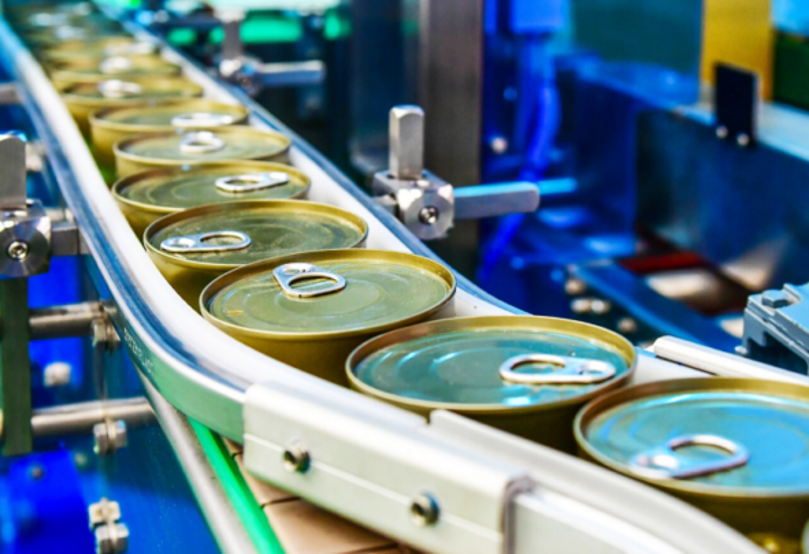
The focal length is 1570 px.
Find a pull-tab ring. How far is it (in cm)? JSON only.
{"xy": [686, 467], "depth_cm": 39.6}
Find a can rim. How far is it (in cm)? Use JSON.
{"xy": [490, 323], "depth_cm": 47.9}
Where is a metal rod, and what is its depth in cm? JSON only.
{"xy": [91, 416], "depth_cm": 63.1}
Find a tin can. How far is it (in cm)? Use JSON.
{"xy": [497, 371], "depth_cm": 44.9}
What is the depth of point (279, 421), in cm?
42.7
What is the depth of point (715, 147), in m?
0.888
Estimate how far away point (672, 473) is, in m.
0.392
